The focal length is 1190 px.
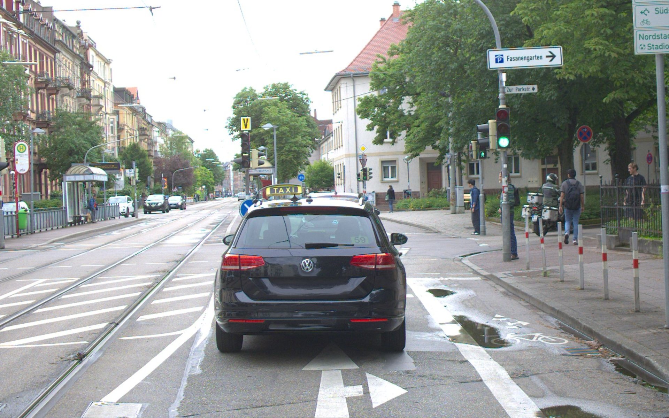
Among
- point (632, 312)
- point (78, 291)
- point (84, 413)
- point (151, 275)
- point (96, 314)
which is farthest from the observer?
point (151, 275)

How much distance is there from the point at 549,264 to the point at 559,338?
10235 millimetres

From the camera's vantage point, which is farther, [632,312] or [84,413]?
[632,312]

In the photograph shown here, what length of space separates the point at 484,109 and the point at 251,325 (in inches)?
1379

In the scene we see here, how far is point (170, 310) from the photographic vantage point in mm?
15595

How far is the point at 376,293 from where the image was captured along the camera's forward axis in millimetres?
10094

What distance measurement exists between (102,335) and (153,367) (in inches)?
99.5

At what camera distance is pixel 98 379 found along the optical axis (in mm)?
9840

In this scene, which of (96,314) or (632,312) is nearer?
(632,312)

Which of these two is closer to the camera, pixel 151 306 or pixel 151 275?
pixel 151 306

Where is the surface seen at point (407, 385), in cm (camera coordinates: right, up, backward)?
(60, -144, -953)

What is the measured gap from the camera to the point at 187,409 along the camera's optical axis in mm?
8611

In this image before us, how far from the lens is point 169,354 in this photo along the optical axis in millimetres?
11308

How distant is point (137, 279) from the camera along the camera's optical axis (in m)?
21.3

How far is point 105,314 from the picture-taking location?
15190 millimetres

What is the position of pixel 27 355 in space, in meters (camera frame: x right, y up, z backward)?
(-2.91, -1.43, -11.39)

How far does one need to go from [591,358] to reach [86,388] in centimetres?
479

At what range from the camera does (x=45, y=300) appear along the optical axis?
17.4 metres

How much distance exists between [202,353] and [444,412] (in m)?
3.59

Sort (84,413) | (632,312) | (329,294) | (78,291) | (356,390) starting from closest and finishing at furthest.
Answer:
(84,413)
(356,390)
(329,294)
(632,312)
(78,291)

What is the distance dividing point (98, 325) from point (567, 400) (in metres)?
6.57

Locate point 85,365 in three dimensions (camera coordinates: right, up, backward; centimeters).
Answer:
(-222, -143, -1072)

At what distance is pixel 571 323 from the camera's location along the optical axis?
45.4ft
